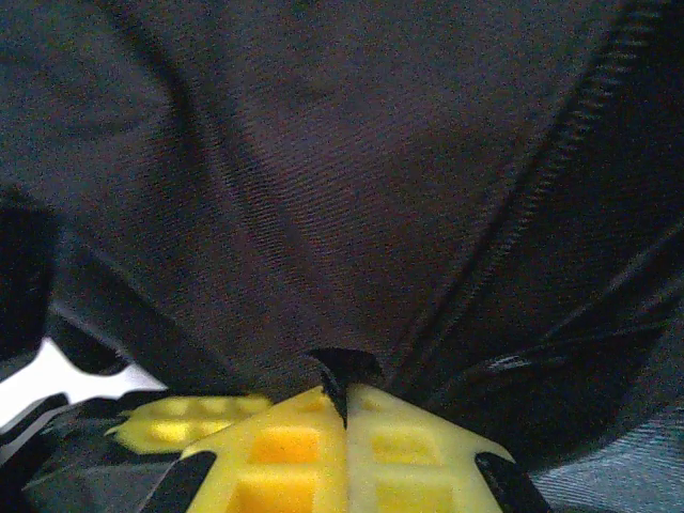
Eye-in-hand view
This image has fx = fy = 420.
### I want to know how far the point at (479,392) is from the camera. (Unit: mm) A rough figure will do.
107

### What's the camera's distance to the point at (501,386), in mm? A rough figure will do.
104

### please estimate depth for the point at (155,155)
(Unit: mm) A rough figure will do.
110

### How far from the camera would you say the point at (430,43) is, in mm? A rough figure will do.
79

